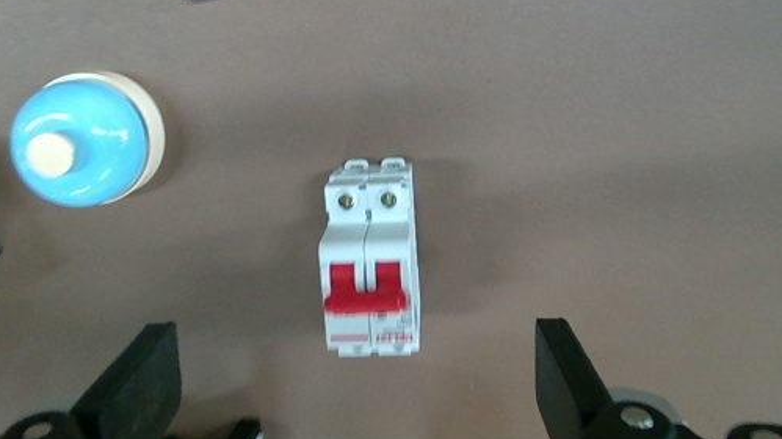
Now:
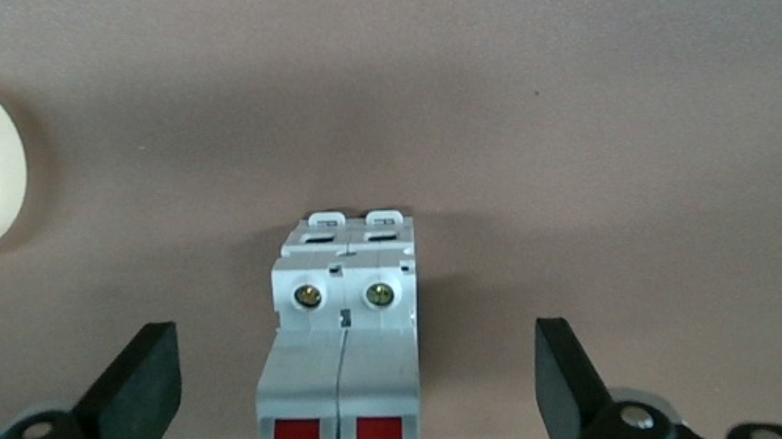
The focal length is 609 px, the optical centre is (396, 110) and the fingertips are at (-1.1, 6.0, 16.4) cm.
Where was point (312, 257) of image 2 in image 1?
[348, 181]
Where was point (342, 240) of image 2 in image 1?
[366, 173]
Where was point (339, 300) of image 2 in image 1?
[364, 203]
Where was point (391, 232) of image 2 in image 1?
[397, 171]
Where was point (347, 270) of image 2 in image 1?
[369, 186]
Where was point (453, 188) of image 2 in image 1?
[437, 143]
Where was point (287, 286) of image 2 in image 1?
[333, 195]
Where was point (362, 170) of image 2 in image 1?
[378, 133]
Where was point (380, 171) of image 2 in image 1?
[389, 134]
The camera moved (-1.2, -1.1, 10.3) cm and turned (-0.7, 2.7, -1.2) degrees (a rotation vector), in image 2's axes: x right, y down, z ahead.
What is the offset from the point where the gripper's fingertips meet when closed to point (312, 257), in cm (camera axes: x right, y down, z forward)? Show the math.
In image 1: (348, 181)
Lens distortion: small
Without the rotation = (348, 181) rotated by (0.7, -2.7, 1.2) degrees = (318, 172)
Disparity in y = 172 - 257 = -85 px
Pixels from centre = 172 - 110 = 62 px
Depth = (focal length * move down - pixels from centre * move ahead) / disparity = (609 * (-1.1) - 62 * 10.3) / (-85) = (-669.9 - 638.6) / (-85) = -1308.5 / (-85) = 15.4 cm
Right of the camera = (x - centre x) * depth / focal length = (312 - 396) * 15.4 / 609 = -2.1 cm
Down from the camera = (y - centre y) * depth / focal length = (257 - 110) * 15.4 / 609 = 3.7 cm
Offset = (right, down, depth) - fingertips = (-2.1, 3.7, 15.4) - (-1.1, 6.0, 16.4) = (-1.0, -2.3, -1.0) cm
If I closed now, would that point be between the fingertips? no
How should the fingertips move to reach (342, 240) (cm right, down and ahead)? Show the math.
In image 1: (366, 173)
Lens distortion: small
Without the rotation = (366, 173) rotated by (0.7, -2.7, 1.2) degrees = (336, 165)
Disparity in y = 165 - 240 = -75 px
Pixels from centre = 165 - 110 = 55 px
Depth = (focal length * move down - pixels from centre * move ahead) / disparity = (609 * (-1.1) - 55 * 10.3) / (-75) = (-669.9 - 566.5) / (-75) = -1236.4 / (-75) = 16.5 cm
Right of the camera = (x - centre x) * depth / focal length = (342 - 396) * 16.5 / 609 = -1.5 cm
Down from the camera = (y - centre y) * depth / focal length = (240 - 110) * 16.5 / 609 = 3.5 cm
Offset = (right, down, depth) - fingertips = (-1.5, 3.5, 16.5) - (-1.1, 6.0, 16.4) = (-0.4, -2.5, 0.1) cm
If I closed now, would that point be between the fingertips? no
